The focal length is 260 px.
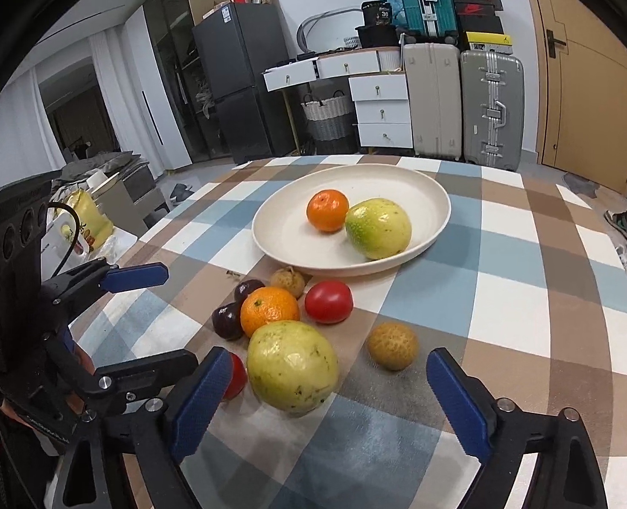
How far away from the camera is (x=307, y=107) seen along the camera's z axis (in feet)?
6.150

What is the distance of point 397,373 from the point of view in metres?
0.152

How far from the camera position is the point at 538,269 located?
0.182m

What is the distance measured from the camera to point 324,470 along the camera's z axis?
0.371ft

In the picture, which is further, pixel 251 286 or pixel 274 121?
pixel 274 121

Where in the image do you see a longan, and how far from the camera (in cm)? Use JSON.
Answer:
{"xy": [392, 345], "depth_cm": 14.2}

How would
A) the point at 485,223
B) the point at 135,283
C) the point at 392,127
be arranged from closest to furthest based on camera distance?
the point at 135,283
the point at 485,223
the point at 392,127

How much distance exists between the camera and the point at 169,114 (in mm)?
2884

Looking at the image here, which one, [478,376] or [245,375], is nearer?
[478,376]

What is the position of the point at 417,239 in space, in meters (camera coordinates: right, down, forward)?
(0.102, -0.016, 0.245)

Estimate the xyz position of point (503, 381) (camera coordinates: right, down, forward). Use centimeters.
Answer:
(12.5, 8.0, 12.3)

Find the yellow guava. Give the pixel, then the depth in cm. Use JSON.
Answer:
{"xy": [292, 365], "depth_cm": 12.4}

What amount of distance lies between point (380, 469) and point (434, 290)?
0.473ft

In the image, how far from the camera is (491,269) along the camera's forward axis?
19.9cm

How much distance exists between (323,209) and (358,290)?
9.4cm

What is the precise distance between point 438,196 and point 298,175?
0.260m

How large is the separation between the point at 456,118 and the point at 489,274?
1.677 meters

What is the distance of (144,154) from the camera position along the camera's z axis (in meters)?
3.207

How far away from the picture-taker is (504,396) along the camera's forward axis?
11.5 cm
